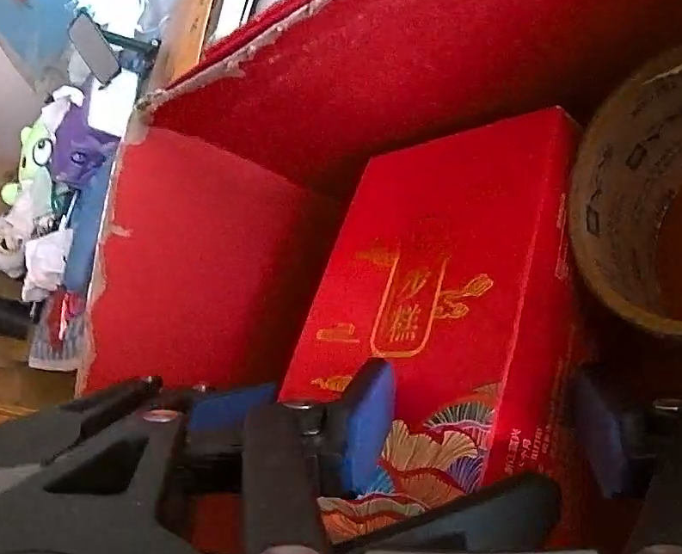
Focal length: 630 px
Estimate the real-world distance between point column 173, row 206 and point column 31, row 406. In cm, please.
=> Approximately 108.7 cm.
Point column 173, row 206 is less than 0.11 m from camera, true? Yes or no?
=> no
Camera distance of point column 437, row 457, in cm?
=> It's roughly 13.6 cm from the lens.
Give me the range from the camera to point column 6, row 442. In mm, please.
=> 168 mm or so.
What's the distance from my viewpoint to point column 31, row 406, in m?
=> Around 1.148 m.
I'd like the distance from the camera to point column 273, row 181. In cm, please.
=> Maybe 29.1 cm.
